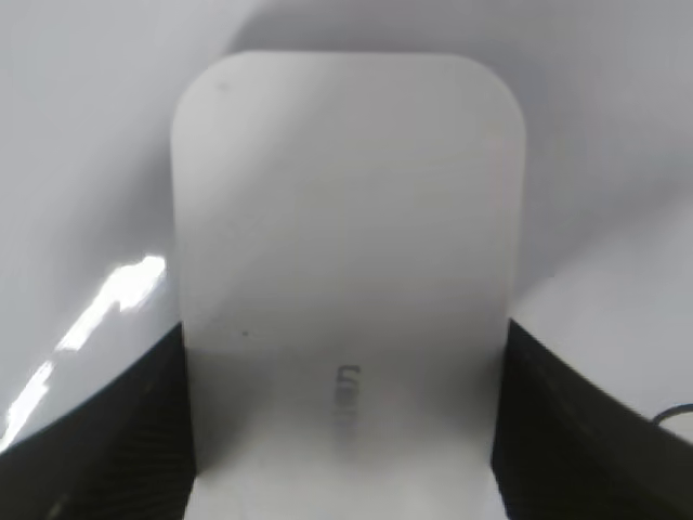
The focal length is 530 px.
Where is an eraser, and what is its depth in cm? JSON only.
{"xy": [347, 195], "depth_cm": 9.5}
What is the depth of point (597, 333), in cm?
16.5
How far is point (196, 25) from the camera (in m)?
0.127
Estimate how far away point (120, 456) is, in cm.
7.1
